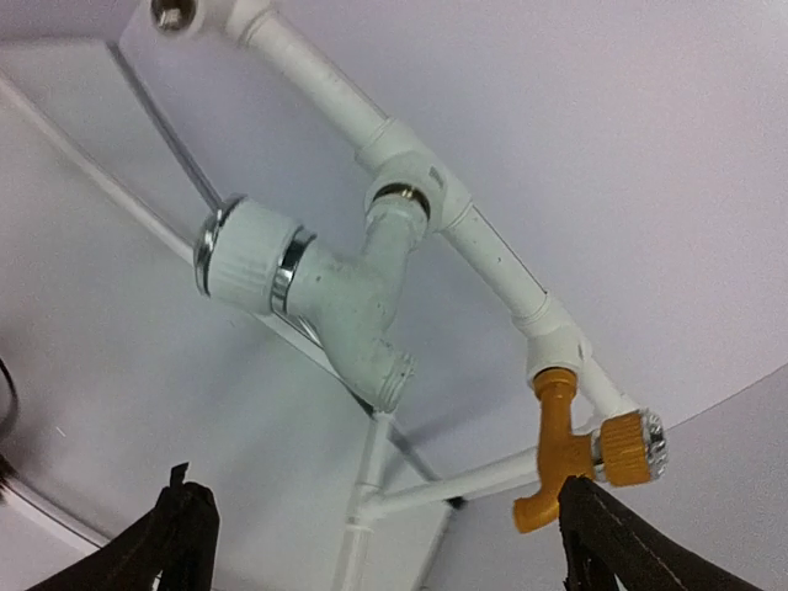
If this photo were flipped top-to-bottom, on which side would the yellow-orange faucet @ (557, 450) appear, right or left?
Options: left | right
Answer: right
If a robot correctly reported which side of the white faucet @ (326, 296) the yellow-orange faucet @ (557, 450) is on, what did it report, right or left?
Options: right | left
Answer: right
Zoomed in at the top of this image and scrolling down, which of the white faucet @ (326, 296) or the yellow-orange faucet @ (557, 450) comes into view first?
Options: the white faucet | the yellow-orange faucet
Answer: the white faucet
